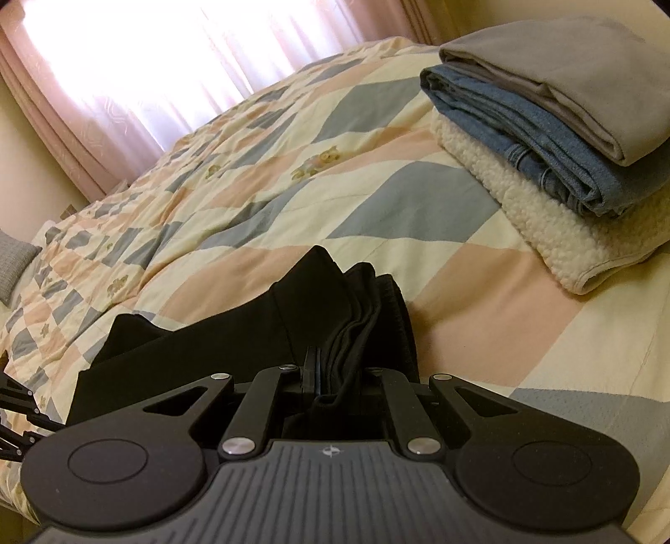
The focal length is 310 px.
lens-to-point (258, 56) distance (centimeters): 141
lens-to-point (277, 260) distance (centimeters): 34
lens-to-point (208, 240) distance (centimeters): 44
